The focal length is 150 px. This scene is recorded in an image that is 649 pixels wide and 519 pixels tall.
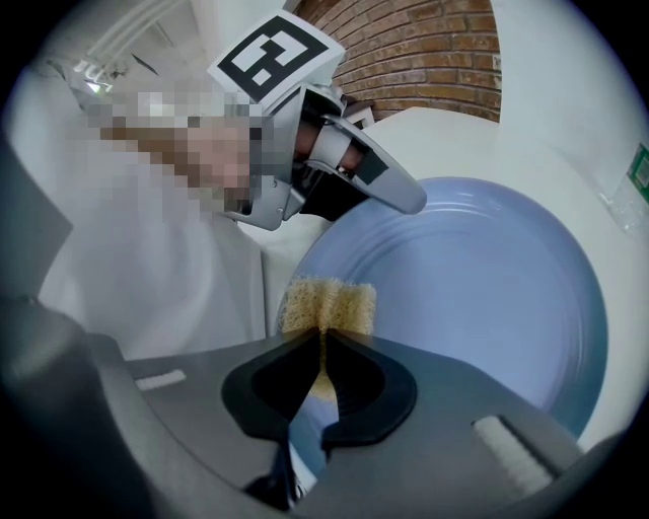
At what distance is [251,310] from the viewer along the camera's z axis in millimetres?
144

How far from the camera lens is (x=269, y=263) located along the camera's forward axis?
0.205m

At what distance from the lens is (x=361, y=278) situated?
13.8cm

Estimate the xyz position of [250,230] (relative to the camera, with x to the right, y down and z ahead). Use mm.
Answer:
(-139, -43, 274)

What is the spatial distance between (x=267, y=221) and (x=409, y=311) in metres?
0.140

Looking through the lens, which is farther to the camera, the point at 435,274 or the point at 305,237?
the point at 305,237

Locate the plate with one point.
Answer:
[477, 295]

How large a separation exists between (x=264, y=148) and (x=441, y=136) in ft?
1.063

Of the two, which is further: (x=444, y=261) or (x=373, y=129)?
(x=373, y=129)

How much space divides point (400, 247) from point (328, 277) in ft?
0.238

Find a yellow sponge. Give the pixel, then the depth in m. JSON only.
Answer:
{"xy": [328, 303], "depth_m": 0.117}

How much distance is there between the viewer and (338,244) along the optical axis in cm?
13.6

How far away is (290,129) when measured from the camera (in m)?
0.066

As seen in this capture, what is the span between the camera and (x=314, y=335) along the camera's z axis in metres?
0.100

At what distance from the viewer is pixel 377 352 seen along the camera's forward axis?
6.7cm

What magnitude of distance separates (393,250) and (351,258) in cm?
4.1

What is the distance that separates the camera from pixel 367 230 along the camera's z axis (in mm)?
140

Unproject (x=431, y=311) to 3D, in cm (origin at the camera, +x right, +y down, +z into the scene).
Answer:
(8.4, 4.6, 10.1)
